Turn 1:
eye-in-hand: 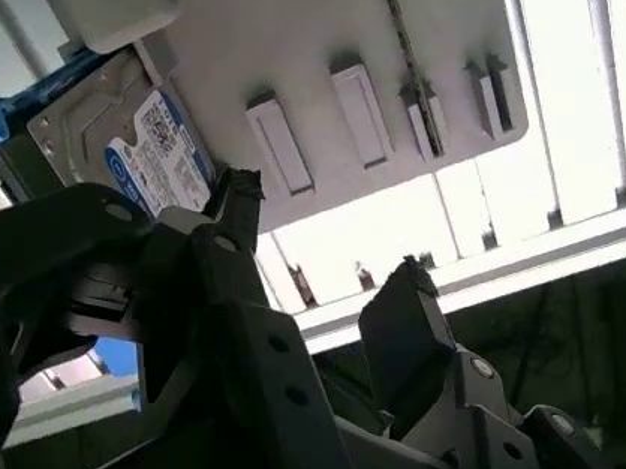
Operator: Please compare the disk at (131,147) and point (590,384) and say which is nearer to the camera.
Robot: The disk at (131,147).
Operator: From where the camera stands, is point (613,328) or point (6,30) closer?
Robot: Point (6,30).
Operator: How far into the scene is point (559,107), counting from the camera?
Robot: About 33.4 cm.
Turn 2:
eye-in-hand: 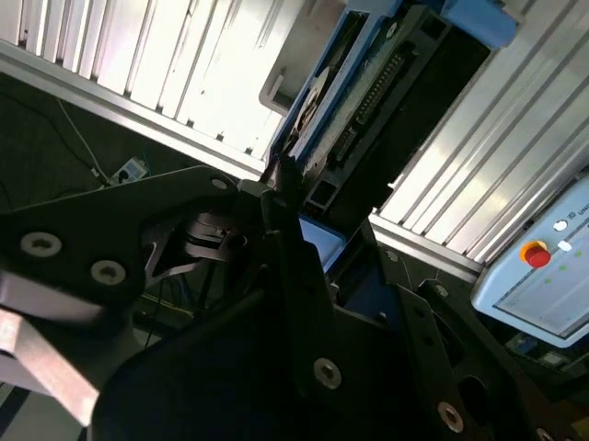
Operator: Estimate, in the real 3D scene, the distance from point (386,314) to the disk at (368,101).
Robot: About 6.0 cm.
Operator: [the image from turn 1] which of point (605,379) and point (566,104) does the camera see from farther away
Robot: Point (605,379).
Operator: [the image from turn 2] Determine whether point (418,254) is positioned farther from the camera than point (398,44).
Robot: Yes.
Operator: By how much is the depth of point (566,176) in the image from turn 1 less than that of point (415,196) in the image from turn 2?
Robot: 15.2 cm.
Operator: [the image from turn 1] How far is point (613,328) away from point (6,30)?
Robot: About 147.2 cm.
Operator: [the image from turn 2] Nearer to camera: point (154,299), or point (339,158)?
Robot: Point (339,158).
